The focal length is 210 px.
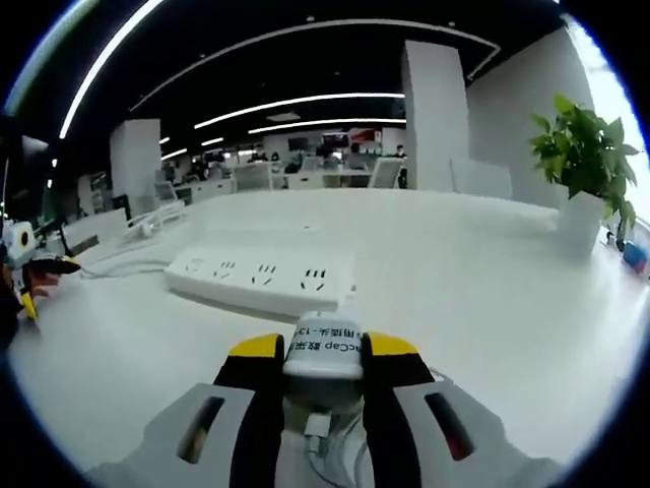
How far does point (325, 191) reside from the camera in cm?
88.9

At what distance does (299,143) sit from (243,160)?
138.8cm

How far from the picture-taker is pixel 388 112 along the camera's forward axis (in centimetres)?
411.7

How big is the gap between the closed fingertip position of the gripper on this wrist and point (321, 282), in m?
0.048

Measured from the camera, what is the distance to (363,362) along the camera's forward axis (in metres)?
0.086

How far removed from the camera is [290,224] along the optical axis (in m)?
0.452

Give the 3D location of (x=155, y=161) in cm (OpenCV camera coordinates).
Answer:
(-362.1, -176.6, 333.6)

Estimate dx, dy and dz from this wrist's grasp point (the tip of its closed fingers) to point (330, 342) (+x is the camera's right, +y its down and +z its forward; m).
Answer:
(-0.008, -0.009, -0.034)

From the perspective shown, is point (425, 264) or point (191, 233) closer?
point (425, 264)

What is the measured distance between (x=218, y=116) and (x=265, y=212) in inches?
197.90

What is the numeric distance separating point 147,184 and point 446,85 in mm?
5517

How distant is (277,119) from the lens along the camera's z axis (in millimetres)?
4329

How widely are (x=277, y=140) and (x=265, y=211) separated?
4.706m

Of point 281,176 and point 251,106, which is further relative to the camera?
point 251,106

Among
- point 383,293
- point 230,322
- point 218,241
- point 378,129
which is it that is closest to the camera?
point 230,322

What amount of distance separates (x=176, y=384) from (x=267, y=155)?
522.4 centimetres

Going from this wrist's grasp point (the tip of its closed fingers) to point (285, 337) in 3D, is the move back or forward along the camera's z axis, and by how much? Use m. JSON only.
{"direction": "forward", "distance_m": 0.026}

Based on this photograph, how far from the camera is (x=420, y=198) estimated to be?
0.718 meters

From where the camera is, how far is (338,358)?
8.5 centimetres

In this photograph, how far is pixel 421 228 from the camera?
40.8cm

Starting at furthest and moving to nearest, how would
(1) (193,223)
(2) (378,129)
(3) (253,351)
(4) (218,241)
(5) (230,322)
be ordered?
1. (2) (378,129)
2. (1) (193,223)
3. (4) (218,241)
4. (5) (230,322)
5. (3) (253,351)

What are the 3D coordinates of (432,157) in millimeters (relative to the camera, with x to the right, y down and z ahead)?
(1396, -1111, 2374)

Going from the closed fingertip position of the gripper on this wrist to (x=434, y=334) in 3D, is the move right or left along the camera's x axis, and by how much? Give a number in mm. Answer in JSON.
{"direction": "right", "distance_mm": 75}

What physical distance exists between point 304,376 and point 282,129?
5.261 meters

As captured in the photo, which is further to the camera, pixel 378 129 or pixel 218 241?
pixel 378 129

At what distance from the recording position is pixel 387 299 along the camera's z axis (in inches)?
7.69

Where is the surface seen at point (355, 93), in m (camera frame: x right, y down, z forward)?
(0.678, -3.190, 3.740)
